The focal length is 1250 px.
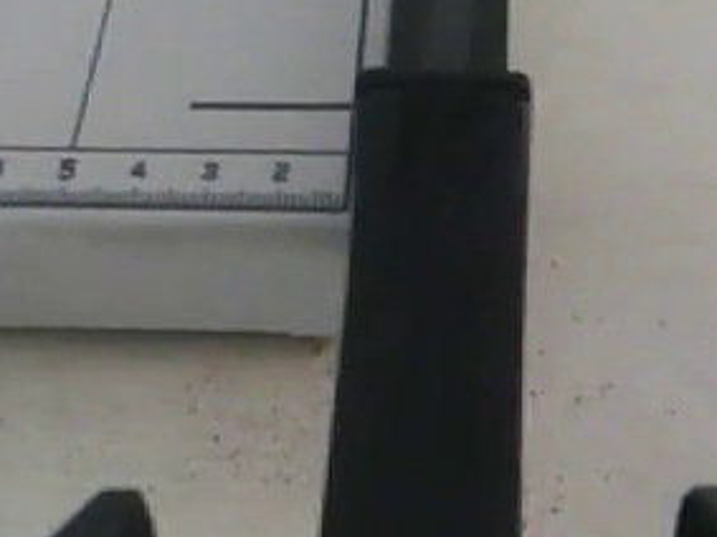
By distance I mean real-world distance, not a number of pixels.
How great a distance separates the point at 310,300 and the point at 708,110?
8.1 centimetres

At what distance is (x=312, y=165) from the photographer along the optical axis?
17.1 centimetres

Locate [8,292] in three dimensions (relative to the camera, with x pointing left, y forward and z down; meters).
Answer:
(0.052, 0.191, 0.004)

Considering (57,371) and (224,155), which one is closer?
(224,155)

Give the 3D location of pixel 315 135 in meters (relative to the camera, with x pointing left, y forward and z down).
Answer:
(0.006, 0.174, -0.019)

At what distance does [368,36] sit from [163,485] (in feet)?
0.242

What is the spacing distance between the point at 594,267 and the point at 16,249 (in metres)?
0.089

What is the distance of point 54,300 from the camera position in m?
0.192

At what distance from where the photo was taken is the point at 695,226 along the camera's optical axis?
0.203 meters

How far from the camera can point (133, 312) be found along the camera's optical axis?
0.193 m

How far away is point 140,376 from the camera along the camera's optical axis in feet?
0.657

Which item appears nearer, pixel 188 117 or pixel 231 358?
pixel 188 117

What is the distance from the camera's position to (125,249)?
17.7cm

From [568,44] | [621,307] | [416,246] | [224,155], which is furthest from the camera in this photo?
[568,44]

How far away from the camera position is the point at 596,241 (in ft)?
0.668

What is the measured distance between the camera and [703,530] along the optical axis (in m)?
0.107

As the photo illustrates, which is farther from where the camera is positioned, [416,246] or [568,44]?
[568,44]

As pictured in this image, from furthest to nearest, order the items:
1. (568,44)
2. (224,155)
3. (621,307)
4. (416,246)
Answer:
1. (568,44)
2. (621,307)
3. (224,155)
4. (416,246)

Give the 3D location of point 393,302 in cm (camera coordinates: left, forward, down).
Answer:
(-0.3, 12.0, 0.3)

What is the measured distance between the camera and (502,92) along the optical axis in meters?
0.133

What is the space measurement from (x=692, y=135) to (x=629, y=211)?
19 mm
